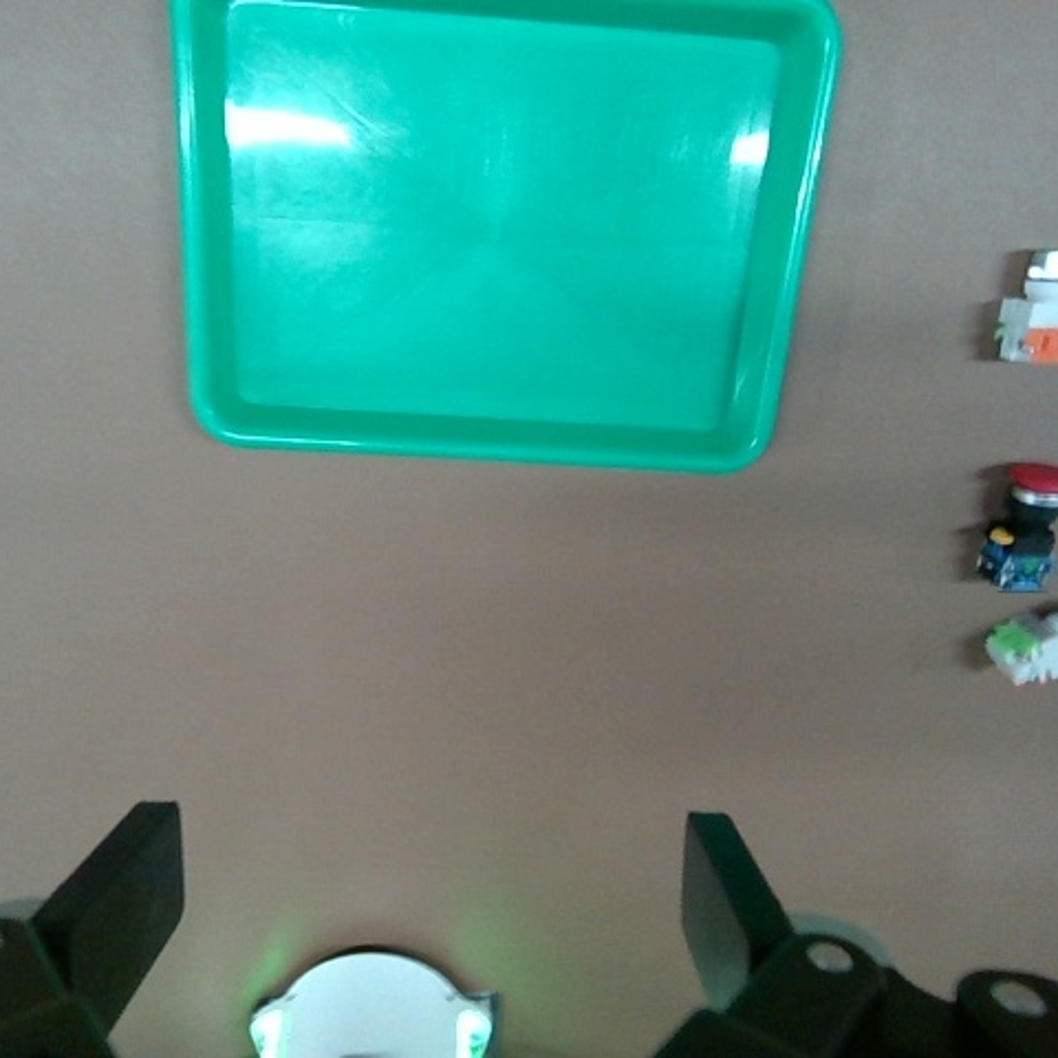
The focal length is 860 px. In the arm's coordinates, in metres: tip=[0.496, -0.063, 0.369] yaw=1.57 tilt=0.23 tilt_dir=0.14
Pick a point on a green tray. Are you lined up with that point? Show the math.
Green tray: pixel (492, 230)
Going straight down, the gripper lands at: (449, 458)
Error right in the picture ≈ 0.028 m
Error up in the picture ≈ 0.127 m
Picture right, in the arm's axes = (cos(yaw), sin(yaw)) = (cos(1.57), sin(1.57)) = (0.001, 1.000)
Picture up, in the arm's axes = (-sin(yaw), cos(yaw)) = (-1.000, 0.001)
Move = error right * picture right + error up * picture up = 0.028 * (0.001, 1.000) + 0.127 * (-1.000, 0.001) = (-0.127, 0.028) m
New position = tip + move = (0.496, -0.063) + (-0.127, 0.028) = (0.369, -0.035) m
Distance to move = sqrt((-0.127)^2 + 0.028^2) = 0.130 m
Lined up (within 0.02 m)? 0.130 >= 0.02, so no
